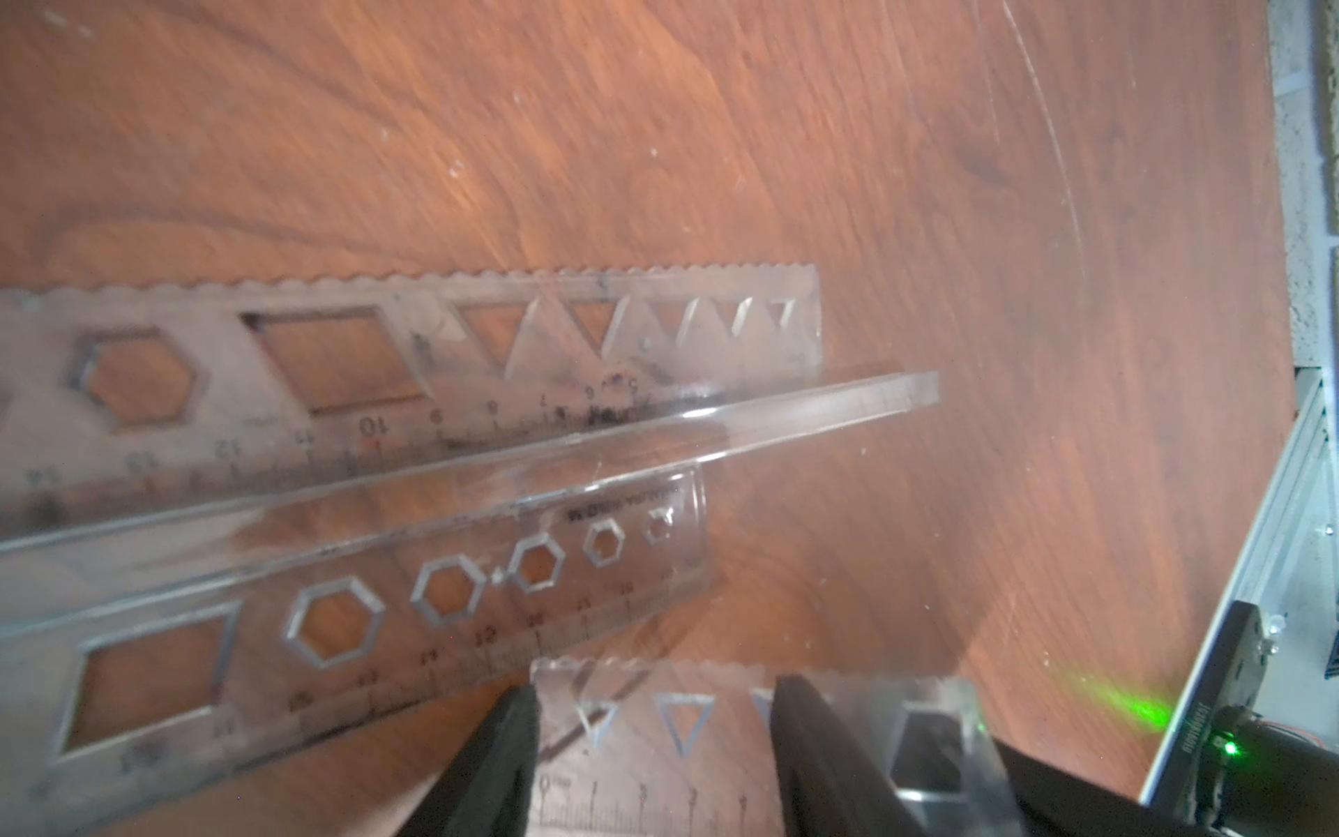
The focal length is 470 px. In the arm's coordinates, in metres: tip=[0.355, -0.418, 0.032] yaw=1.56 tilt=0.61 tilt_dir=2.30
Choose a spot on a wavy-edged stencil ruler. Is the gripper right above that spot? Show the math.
Wavy-edged stencil ruler: at (217, 428)
Going straight down, the gripper lands at: (635, 658)
Error right in the image ≈ -0.069 m
Error up in the image ≈ 0.052 m
Image right, in the arm's axes = (cos(yaw), sin(yaw)) = (cos(1.56), sin(1.56)) = (0.011, 1.000)
Image up, in the arm's axes = (-sin(yaw), cos(yaw)) = (-1.000, 0.011)
Move = error right × image right + error up × image up = -0.069 × (0.011, 1.000) + 0.052 × (-1.000, 0.011) = (-0.053, -0.068) m
New position = tip + move = (0.355, -0.418) + (-0.053, -0.068) = (0.302, -0.486) m
Length of the move = √((-0.053)² + (-0.068)²) = 0.086 m
Lined up (within 0.02 m)? 0.086 ≥ 0.02, so no
